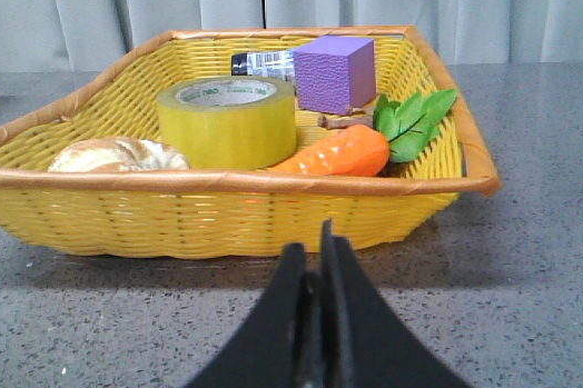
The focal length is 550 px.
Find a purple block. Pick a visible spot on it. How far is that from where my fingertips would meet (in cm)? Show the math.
Where the fingertips would meet: at (320, 283), depth ≈ 11.7 cm
Purple block: at (336, 81), depth ≈ 51.0 cm
Ahead = object depth - fingertip depth = 51.0 - 11.7 = 39.3 cm
Right of the fingertips ≈ 2.5 cm
Down from the fingertips ≈ -8.0 cm
Total distance = √(ahead² + right² + down²) = √(39.3² + 2.5² + (-8.0)²) = 40.2 cm
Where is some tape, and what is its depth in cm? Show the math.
Position in the image: (229, 122)
Opposite edges: (159, 122), (294, 122)
Apparent size = 294 - 159 = 135 px
True size ≈ 10.3 cm
Depth = focal length · true size / apparent size = 550 · 10.3 / 135 = 42.0 cm
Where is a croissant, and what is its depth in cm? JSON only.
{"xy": [121, 153], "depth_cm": 32.3}
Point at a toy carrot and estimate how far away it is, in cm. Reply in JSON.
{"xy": [401, 129], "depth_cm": 37.0}
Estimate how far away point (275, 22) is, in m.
0.75
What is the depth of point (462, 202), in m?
0.37
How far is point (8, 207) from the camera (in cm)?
27.9
